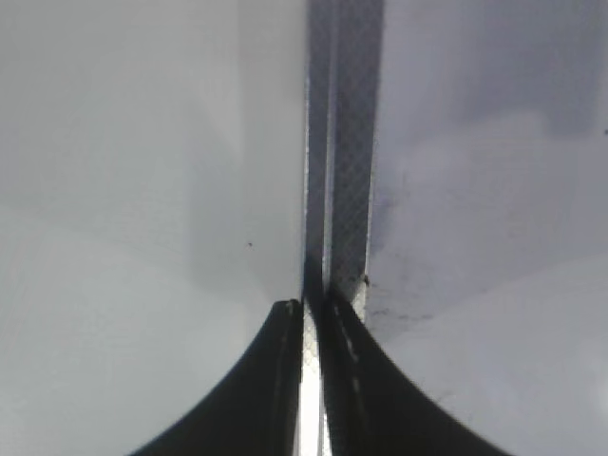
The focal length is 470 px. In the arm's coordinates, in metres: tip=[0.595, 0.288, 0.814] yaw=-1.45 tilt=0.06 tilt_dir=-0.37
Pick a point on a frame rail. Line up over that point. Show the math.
Frame rail: pixel (347, 142)
Going straight down, the gripper lands at: (311, 308)
Offset right in the picture ≈ 0.009 m
Offset up in the picture ≈ 0.050 m
Picture right, in the arm's axes = (cos(yaw), sin(yaw)) = (cos(-1.45), sin(-1.45)) = (0.121, -0.993)
Picture up, in the arm's axes = (-sin(yaw), cos(yaw)) = (0.993, 0.121)
Move = offset right × picture right + offset up × picture up = 0.009 × (0.121, -0.993) + 0.050 × (0.993, 0.121) = (0.051, -0.003) m
New position = tip + move = (0.595, 0.288) + (0.051, -0.003) = (0.646, 0.285) m
Distance to move = √(0.051² + (-0.003)²) = 0.051 m
Lined up already (within 0.02 m)? 0.051 ≥ 0.02, so no
